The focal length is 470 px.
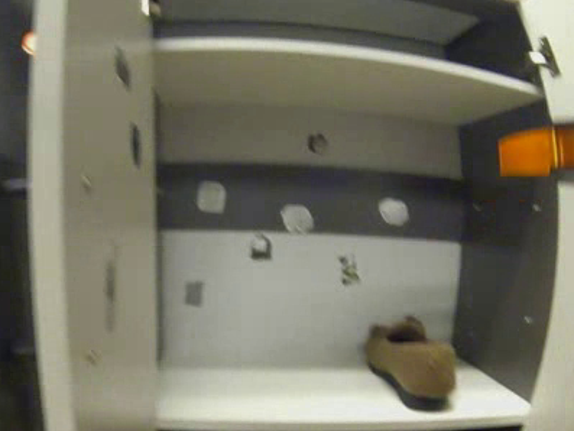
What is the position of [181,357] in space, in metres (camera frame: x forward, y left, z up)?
(0.611, 0.146, -0.228)

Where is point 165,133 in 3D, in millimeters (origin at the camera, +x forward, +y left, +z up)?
(613, 157, 131)

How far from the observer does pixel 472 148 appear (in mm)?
666

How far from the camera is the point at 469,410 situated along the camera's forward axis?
45.0 centimetres

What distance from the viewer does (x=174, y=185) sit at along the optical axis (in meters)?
0.614

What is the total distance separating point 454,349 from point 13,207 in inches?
30.70

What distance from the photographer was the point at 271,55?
0.463 m

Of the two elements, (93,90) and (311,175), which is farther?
(311,175)

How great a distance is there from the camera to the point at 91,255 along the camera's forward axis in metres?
0.228

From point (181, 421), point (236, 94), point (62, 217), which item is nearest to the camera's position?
point (62, 217)

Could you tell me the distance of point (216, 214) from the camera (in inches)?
24.61

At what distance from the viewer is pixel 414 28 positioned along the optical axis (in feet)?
2.198

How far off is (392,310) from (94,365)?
20.71 inches

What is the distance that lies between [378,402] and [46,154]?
445 millimetres

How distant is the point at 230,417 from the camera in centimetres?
42.7

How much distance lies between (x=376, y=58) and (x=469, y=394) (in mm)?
432

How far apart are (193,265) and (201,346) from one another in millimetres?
132

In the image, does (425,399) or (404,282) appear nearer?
(425,399)

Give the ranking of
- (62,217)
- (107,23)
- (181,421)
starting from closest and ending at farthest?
1. (62,217)
2. (107,23)
3. (181,421)

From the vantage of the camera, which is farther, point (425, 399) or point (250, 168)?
point (250, 168)

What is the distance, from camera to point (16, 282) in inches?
27.38

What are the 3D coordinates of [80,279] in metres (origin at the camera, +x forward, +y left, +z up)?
(0.208, 0.101, -0.034)

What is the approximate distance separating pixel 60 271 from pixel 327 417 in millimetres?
358
